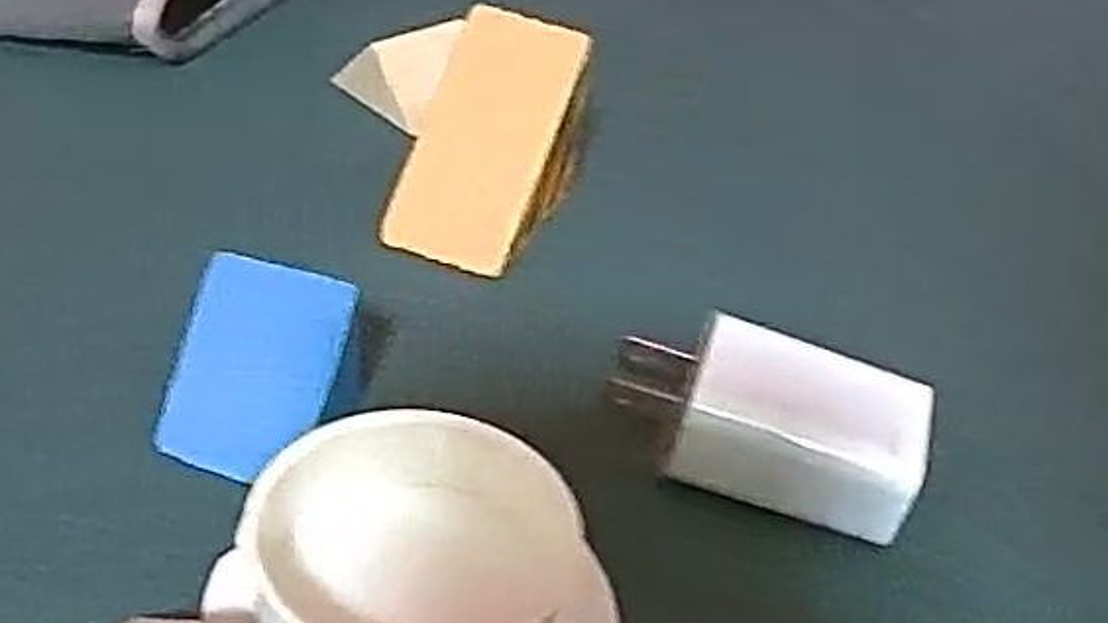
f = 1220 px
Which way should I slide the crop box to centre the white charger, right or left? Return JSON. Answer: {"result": "right"}
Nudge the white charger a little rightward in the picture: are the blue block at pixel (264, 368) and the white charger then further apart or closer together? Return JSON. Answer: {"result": "further apart"}
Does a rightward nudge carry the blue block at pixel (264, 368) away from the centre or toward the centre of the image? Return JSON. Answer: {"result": "toward the centre"}
